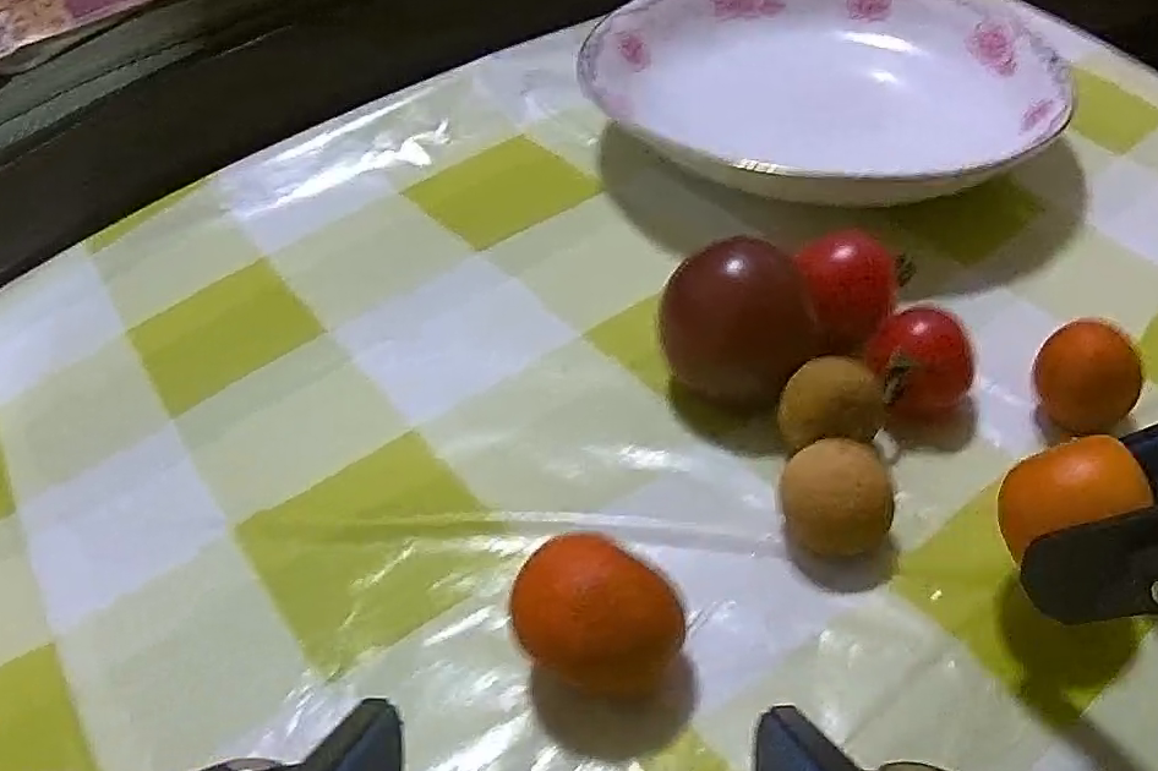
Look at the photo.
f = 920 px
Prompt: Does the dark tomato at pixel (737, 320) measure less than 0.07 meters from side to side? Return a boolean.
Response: true

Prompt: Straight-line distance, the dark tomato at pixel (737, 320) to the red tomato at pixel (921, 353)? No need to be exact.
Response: approximately 5 centimeters

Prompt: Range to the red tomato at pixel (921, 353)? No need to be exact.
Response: approximately 21 centimeters

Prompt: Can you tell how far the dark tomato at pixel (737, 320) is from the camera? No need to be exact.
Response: approximately 21 centimeters

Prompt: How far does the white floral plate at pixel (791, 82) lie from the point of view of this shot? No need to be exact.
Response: approximately 33 centimeters

